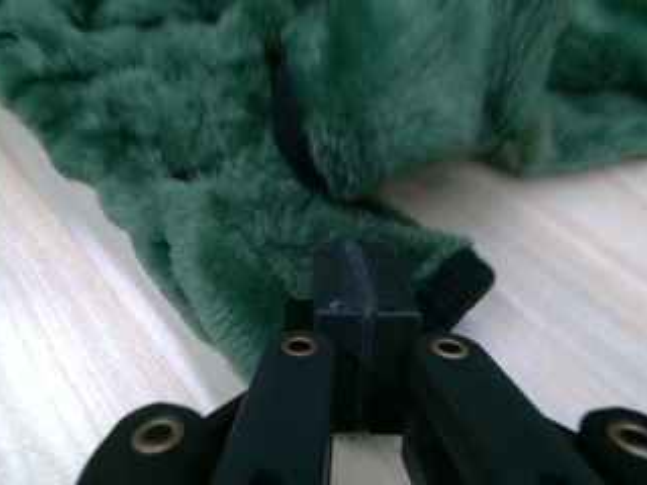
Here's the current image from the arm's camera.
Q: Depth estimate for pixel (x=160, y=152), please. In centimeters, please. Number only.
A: 10.3
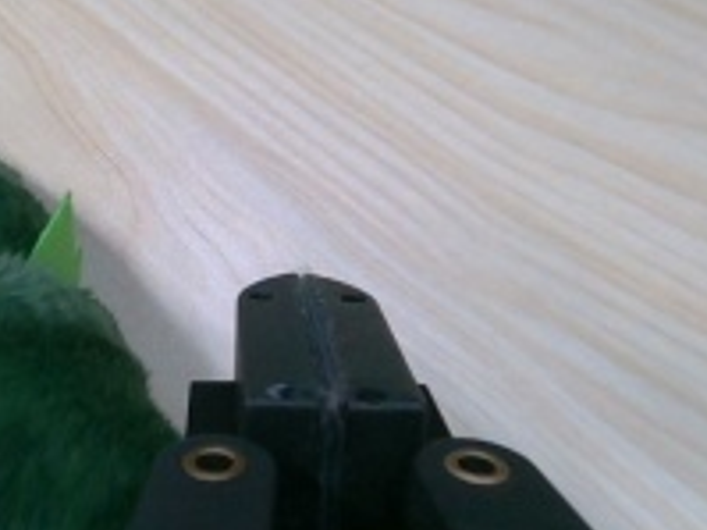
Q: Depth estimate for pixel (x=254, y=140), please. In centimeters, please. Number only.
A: 20.0
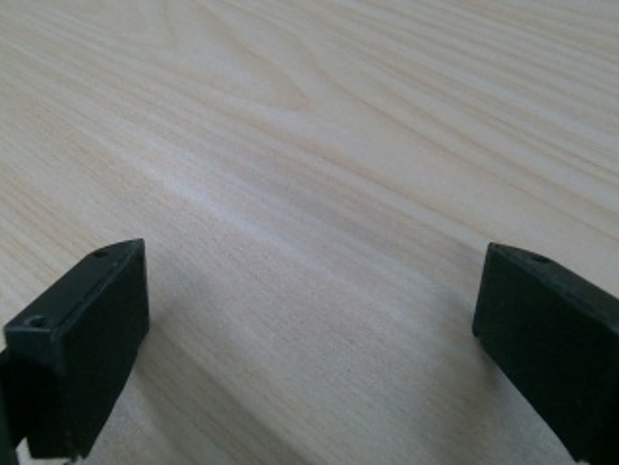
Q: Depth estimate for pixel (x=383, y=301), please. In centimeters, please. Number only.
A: 10.9
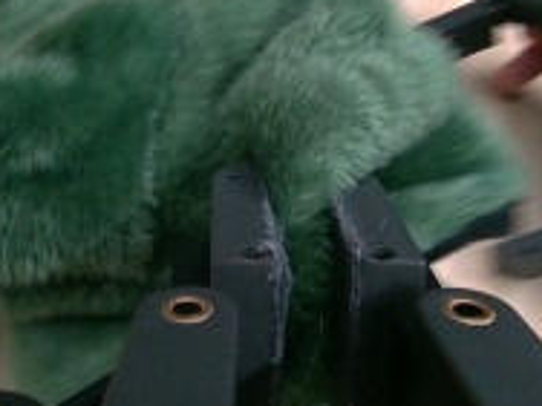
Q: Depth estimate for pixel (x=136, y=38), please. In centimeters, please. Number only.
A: 12.9
